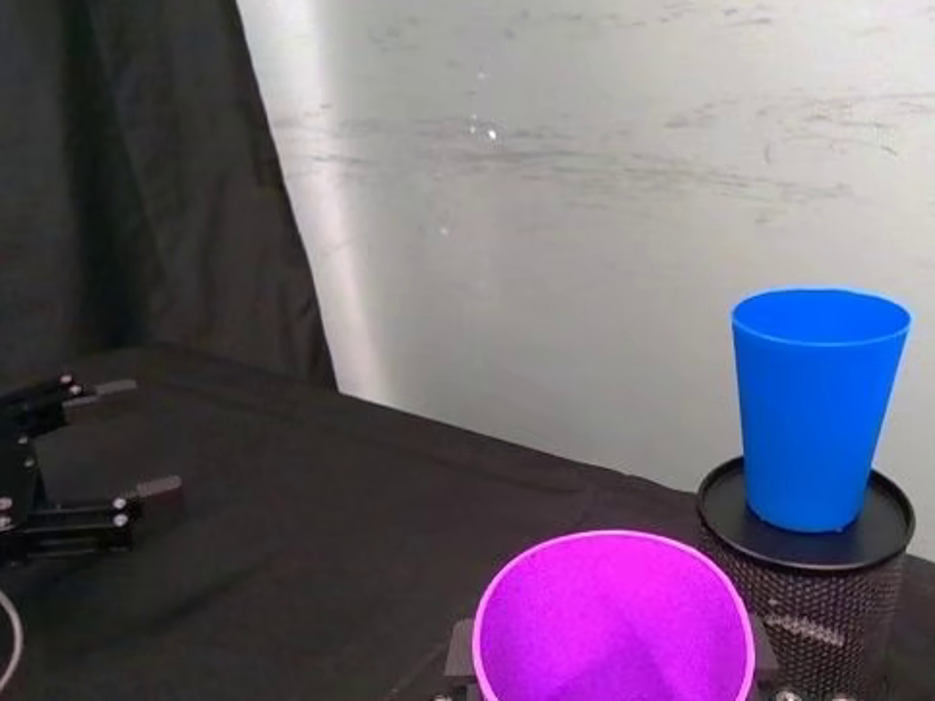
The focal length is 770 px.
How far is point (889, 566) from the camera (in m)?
0.28
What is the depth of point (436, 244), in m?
0.93
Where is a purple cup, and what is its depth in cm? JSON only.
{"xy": [612, 638], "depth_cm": 16.9}
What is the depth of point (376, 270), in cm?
101.2
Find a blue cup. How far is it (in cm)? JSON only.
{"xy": [817, 353], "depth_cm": 25.4}
